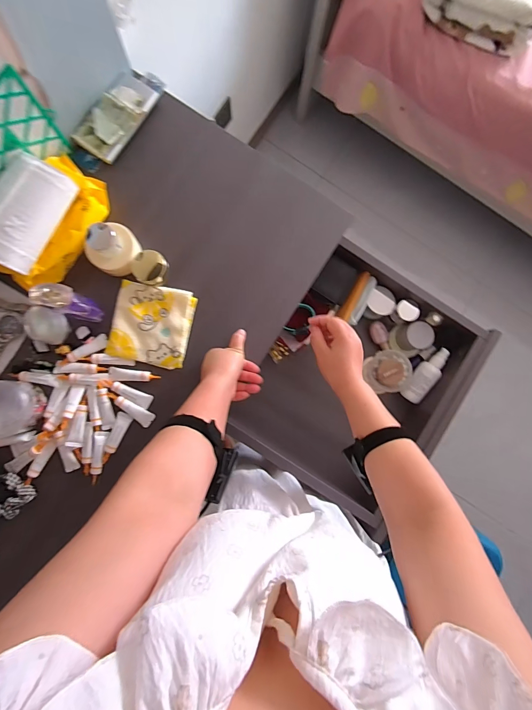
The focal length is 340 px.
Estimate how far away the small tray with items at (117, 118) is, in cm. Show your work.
Edge pixels: (148, 76), (90, 154)
Physical span ≈ 16.2 cm
Span in pixels = √((148 - 90)² + (154 - 76)²) = 97 px
Distance from the camera = focal length · physical span / span in pixels = 340 · 16.2 / 97 = 56.8 cm
